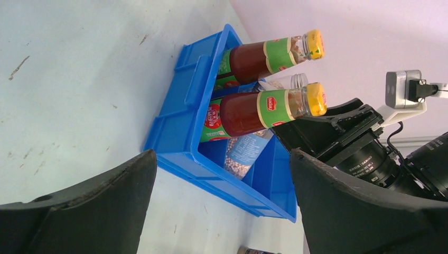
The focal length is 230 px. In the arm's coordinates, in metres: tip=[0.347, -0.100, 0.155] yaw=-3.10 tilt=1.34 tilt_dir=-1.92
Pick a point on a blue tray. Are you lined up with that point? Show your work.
Blue tray: pixel (263, 201)
Where the gripper would land if it went straight down: (100, 165)
Error right in the image ~ 0.204 m
Error up in the image ~ -0.045 m
Image right, in the arm's axes = (cos(yaw), sin(yaw)) = (cos(-3.10), sin(-3.10)) = (-0.999, -0.042)
Image up, in the arm's axes = (-sin(yaw), cos(yaw)) = (0.042, -0.999)
Move = error right * image right + error up * image up = 0.204 * (-0.999, -0.042) + (-0.045) * (0.042, -0.999) = (-0.206, 0.036) m
Goal = tip + move = (0.347, -0.100) + (-0.206, 0.036) = (0.141, -0.064) m
Length of the move = sqrt((-0.206)**2 + 0.036**2) = 0.209 m
Lined up (within 0.02 m)? 0.209 >= 0.02, so no
